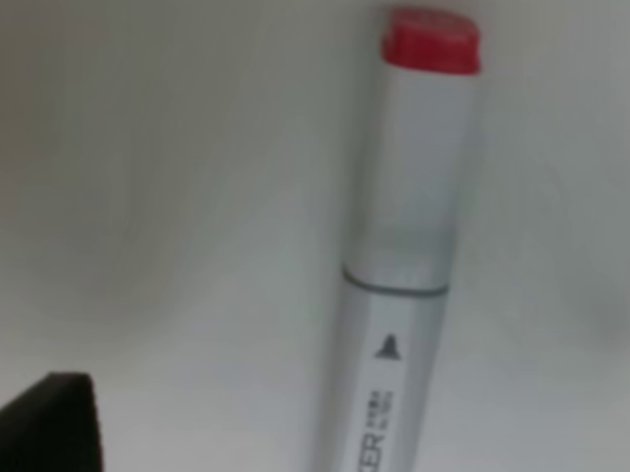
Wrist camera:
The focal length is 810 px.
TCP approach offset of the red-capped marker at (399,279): 0.6 in.
